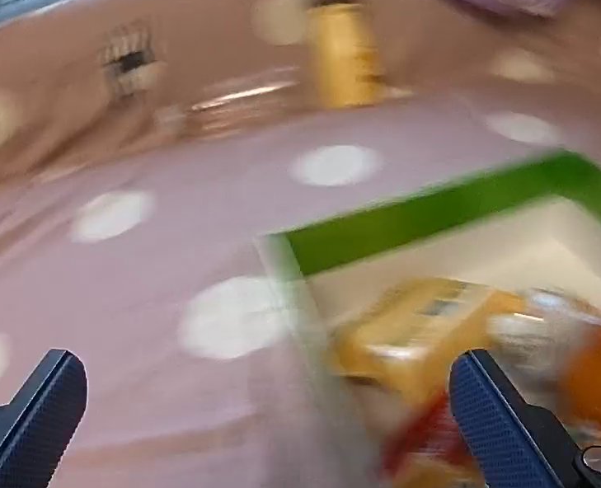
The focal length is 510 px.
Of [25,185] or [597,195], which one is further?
[25,185]

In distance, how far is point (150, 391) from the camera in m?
0.272

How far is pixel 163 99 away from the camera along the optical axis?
0.573 metres

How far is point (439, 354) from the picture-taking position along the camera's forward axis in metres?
0.217

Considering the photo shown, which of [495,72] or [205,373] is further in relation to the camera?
[495,72]

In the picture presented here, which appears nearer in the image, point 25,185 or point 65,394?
point 65,394

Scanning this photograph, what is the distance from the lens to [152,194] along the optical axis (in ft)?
1.491

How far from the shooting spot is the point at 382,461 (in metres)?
0.204

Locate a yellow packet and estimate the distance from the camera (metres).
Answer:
[414,326], 0.232 metres

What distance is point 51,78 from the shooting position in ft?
1.797

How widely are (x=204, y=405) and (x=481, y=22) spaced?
55.1cm

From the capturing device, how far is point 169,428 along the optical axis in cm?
25.1

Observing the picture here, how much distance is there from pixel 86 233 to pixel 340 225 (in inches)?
9.93

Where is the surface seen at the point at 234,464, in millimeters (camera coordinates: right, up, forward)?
(-31, -107, 229)

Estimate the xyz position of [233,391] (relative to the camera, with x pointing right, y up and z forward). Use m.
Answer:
(-0.035, -0.080, 0.267)

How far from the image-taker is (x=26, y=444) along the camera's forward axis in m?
0.076

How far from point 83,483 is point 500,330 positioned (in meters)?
0.217

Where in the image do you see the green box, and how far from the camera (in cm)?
(439, 204), 28.0 cm

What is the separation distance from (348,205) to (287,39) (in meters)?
0.282
